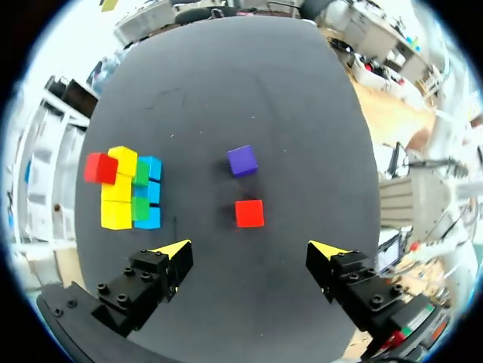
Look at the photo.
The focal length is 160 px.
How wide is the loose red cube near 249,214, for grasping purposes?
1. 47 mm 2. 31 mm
2.
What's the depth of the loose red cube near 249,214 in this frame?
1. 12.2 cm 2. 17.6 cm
2.
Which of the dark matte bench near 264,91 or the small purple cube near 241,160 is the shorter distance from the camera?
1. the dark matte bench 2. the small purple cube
2.
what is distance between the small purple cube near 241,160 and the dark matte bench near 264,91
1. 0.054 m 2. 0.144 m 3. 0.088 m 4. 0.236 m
2.
